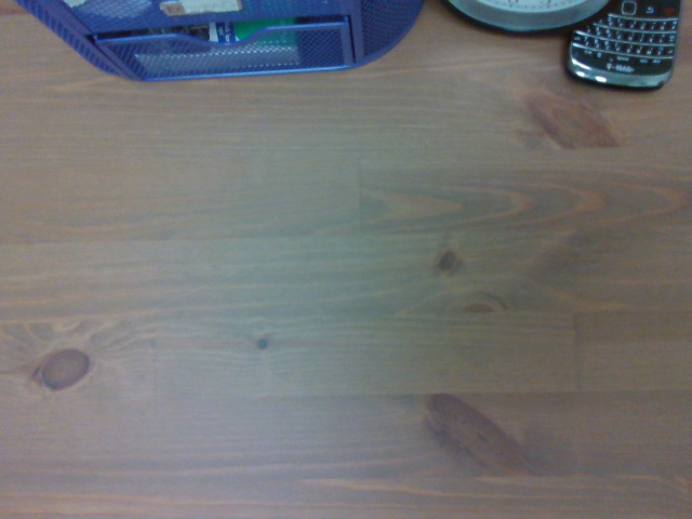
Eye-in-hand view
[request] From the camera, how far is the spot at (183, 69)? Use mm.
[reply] Close to 389 millimetres.
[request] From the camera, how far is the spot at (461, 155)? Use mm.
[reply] Close to 384 millimetres.
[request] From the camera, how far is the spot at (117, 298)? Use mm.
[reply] Close to 387 millimetres.
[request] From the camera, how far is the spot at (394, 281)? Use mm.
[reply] Close to 380 millimetres.
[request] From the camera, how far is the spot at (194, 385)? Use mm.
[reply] Close to 380 millimetres.
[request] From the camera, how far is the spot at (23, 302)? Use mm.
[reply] Close to 390 millimetres.
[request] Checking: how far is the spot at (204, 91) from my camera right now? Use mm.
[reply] That's 397 millimetres.
